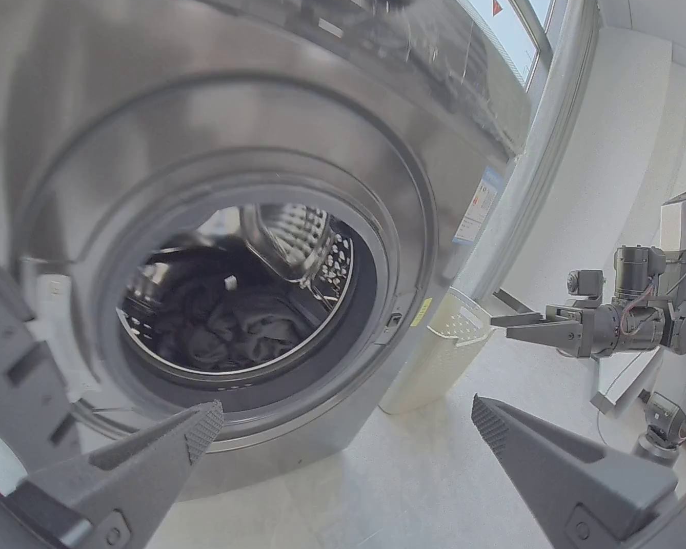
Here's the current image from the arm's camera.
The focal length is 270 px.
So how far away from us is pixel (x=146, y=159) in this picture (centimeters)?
13.2 cm.
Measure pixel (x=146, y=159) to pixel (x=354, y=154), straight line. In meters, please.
0.152 m.
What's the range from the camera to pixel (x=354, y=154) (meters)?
0.207 m.
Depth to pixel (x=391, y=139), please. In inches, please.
8.3 in.
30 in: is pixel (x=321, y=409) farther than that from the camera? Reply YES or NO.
NO.
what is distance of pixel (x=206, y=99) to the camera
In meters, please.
0.130 m.
